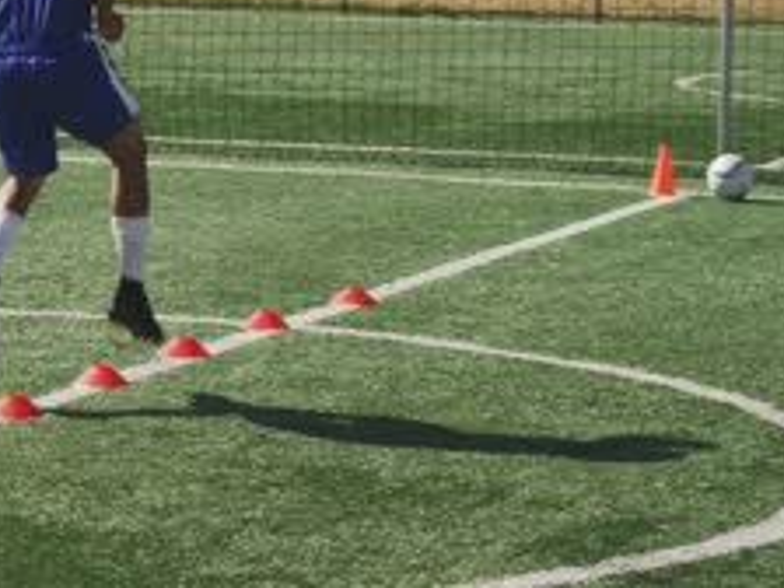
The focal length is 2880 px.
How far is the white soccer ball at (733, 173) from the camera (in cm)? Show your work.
Edges: (705, 176), (755, 176)
Real span ≈ 28.4 cm
Span in pixels = 755 - 705 = 50 px
Depth = focal length * real span / span in pixels = 2880 * 28.4 / 50 = 1635.8 cm
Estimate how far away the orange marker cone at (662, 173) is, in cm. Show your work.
Edges: (661, 142), (661, 198)
Real span ≈ 32.6 cm
Span in pixels = 198 - 142 = 56 px
Depth = focal length * real span / span in pixels = 2880 * 32.6 / 56 = 1676.6 cm
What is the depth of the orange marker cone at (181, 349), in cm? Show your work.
Edges: (159, 351), (208, 351)
Real span ≈ 19.5 cm
Span in pixels = 208 - 159 = 49 px
Depth = focal length * real span / span in pixels = 2880 * 19.5 / 49 = 1146.1 cm
